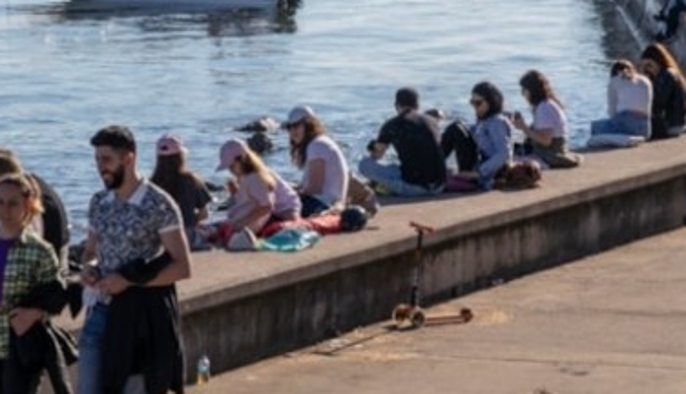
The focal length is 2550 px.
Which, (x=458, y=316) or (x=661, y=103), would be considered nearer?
(x=458, y=316)

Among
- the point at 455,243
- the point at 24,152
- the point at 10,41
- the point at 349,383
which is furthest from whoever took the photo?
the point at 10,41

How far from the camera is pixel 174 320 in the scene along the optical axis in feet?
33.4

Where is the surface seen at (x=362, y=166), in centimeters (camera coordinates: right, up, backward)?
(14, 22, -1861)

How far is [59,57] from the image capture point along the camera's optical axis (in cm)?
5920

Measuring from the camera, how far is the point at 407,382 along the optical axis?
45.3ft

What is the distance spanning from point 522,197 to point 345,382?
167 inches

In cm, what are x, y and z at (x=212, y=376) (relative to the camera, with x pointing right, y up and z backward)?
(-70, -97, -1379)

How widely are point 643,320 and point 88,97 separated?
34929 mm

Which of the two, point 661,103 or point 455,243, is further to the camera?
point 661,103

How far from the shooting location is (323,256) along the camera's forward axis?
15029 mm

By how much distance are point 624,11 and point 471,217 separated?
4564cm

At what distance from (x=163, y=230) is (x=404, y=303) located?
618 cm

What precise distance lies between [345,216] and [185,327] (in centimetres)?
292

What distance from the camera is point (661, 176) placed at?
19.7 m

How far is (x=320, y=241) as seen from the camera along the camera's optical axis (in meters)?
15.5

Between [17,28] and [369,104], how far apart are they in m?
23.0

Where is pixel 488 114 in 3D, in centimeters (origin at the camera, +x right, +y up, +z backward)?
(107, 61, -1879)

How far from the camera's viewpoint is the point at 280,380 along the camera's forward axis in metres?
13.9

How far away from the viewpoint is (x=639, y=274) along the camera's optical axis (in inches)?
700

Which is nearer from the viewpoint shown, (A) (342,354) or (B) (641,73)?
(A) (342,354)

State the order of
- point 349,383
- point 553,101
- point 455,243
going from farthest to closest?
point 553,101
point 455,243
point 349,383

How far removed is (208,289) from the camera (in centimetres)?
1366
